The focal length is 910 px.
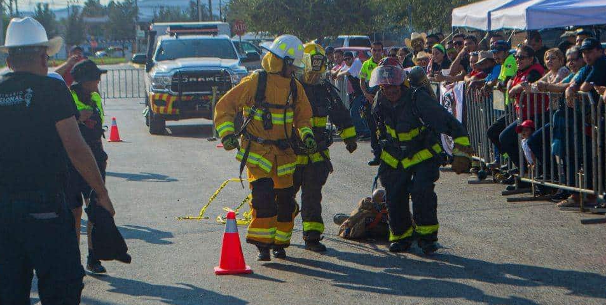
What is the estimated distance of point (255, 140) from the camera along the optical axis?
785 centimetres

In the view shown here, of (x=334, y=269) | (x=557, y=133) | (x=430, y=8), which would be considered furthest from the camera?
(x=430, y=8)

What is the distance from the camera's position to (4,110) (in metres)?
4.38

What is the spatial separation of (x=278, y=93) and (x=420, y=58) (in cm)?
866

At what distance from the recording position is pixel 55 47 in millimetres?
4866

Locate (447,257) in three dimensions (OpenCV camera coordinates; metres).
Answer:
(1.25, 0.91, 7.86)

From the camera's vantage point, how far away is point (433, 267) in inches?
297

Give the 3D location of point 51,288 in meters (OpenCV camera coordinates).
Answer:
(-1.20, 0.65, 4.41)

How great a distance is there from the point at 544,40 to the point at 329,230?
16451mm

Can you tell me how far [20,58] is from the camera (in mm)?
4520

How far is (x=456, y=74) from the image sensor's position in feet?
47.3

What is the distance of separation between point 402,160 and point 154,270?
7.75 feet

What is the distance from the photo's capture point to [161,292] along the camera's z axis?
6923 millimetres

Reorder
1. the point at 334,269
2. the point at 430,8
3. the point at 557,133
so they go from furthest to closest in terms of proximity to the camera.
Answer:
1. the point at 430,8
2. the point at 557,133
3. the point at 334,269

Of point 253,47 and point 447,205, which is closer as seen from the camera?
point 447,205

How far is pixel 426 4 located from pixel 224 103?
2821 centimetres

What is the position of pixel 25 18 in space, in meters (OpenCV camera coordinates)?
(-1.47, -0.71, 4.91)

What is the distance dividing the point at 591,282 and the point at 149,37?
19.9 m

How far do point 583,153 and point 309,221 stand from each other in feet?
10.5

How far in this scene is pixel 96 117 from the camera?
26.6 feet

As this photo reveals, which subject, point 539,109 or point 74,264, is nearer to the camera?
point 74,264

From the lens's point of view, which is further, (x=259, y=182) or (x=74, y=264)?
(x=259, y=182)

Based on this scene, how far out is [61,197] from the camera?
4516 millimetres
